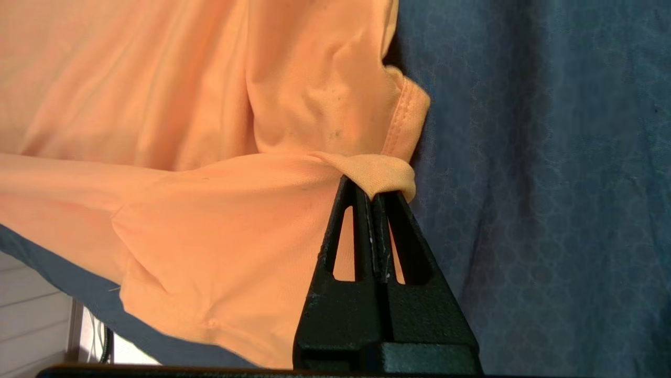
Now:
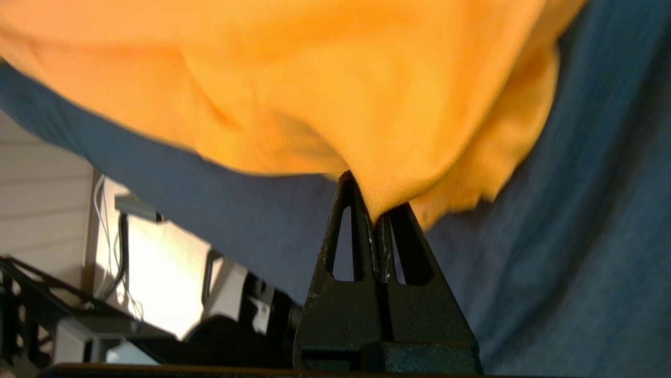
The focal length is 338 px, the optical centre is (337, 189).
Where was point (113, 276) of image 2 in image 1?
[97, 357]
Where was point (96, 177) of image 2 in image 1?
hidden
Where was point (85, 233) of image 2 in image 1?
[69, 316]
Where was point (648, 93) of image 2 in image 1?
[470, 278]
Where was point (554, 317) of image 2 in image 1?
out of view
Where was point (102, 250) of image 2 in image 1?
[86, 332]
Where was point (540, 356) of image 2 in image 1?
out of view
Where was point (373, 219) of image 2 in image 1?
on the gripper
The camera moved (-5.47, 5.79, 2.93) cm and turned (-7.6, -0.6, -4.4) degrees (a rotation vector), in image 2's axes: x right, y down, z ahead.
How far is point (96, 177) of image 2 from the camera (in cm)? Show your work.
Match in image 1: hidden, so can't triangulate
Depth ≈ 126.5 cm
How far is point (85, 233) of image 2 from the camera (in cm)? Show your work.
Match in image 1: (69, 316)
Lens distortion: small
Corrected for the turn = (69, 316) rotated by (7.6, 0.6, 4.4) degrees = (77, 247)
Parallax in y = 247 - 233 = 14 px
Pixels from centre = 247 - 189 = 58 px
Depth = (focal length × move down - pixels from centre × move ahead) / parallax = (338 × 5.79 - 58 × 2.93) / 14 = (1957.02 - 169.94) / 14 = 1787.08 / 14 = 127.6 cm
